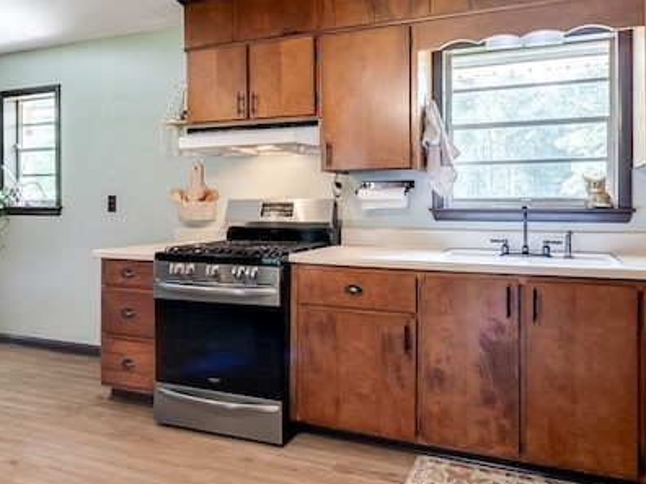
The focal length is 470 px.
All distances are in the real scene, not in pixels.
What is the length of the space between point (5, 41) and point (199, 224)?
2.23 m

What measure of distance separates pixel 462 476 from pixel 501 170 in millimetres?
1551

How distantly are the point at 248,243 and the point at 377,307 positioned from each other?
3.39ft

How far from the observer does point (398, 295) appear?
83.8 inches

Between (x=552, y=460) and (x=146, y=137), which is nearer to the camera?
(x=552, y=460)

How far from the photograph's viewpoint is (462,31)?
2.20 m

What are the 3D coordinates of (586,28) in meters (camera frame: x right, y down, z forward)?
(1.21, -0.99, 1.97)

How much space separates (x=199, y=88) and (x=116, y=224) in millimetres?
1440

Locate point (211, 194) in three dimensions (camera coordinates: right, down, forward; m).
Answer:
(-0.74, -0.33, 3.34)

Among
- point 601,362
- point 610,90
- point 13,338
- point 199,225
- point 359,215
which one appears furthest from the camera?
point 13,338

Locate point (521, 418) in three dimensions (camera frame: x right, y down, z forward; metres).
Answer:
(0.84, 0.74, 1.92)

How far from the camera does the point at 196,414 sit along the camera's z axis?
258 cm

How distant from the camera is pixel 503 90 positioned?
2.47 m

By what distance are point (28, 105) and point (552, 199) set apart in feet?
14.0

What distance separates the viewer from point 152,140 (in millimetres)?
3629

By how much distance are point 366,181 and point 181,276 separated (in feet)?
3.73

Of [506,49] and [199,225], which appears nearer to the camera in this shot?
[506,49]

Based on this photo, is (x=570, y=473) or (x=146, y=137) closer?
(x=570, y=473)

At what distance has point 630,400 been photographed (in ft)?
5.66

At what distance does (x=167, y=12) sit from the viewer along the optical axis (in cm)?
323

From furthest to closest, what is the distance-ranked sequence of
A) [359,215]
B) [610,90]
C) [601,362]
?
[359,215] → [610,90] → [601,362]

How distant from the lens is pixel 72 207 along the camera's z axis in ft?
13.3
